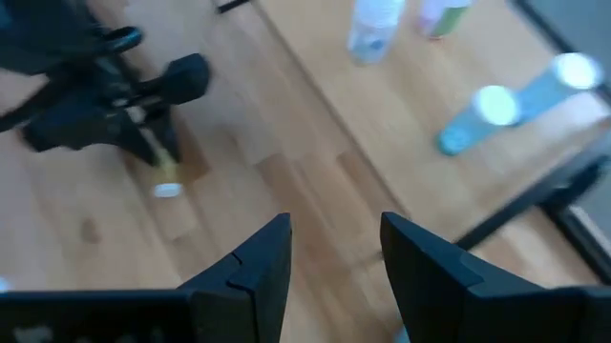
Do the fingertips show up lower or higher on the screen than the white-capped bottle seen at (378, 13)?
lower
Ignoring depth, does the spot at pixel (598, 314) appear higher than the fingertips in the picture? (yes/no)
no
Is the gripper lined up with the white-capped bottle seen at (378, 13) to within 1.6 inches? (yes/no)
no
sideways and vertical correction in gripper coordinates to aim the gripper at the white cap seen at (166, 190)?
left by 7.2 inches and down by 3.6 inches
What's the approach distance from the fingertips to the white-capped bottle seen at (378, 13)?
5.4 inches
